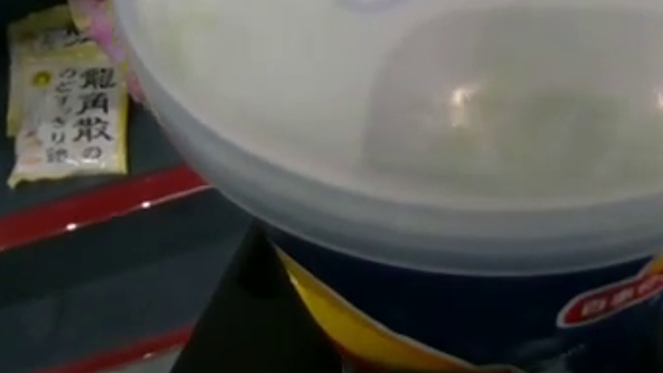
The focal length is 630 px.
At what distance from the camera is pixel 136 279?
1.166m

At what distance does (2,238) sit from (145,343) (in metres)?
0.401

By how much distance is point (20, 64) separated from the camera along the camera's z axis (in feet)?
2.753

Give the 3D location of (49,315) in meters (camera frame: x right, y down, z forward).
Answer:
(-0.473, 0.216, 1.156)

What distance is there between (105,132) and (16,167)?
0.341ft

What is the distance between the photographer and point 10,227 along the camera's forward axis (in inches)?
31.12

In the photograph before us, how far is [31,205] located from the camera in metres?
0.781

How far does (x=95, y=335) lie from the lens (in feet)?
3.736

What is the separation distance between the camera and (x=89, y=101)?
803 millimetres

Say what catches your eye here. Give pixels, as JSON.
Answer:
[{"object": "chip can", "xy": [503, 35]}]

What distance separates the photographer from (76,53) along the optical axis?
838 millimetres

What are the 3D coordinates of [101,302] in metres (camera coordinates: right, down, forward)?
(-0.389, 0.195, 1.156)

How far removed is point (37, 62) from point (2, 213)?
19.4 centimetres

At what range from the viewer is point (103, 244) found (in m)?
1.190
